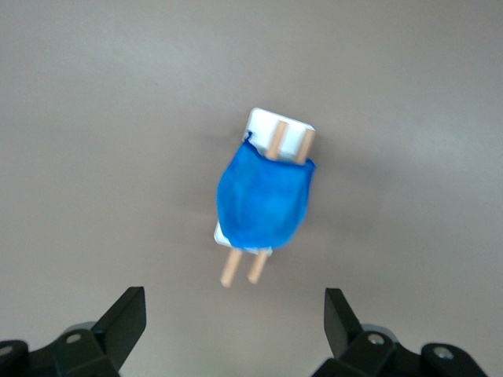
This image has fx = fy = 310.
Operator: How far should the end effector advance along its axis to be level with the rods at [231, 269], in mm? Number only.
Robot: 259
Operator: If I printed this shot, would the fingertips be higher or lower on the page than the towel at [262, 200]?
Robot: lower
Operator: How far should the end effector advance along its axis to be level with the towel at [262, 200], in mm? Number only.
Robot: 242
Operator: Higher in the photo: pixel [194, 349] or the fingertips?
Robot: the fingertips
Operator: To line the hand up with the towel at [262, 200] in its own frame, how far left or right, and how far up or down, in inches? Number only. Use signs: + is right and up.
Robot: 0.9, 1.2
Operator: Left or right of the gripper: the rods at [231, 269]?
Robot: left
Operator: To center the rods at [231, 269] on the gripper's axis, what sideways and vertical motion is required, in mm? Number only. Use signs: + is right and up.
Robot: -22, -69
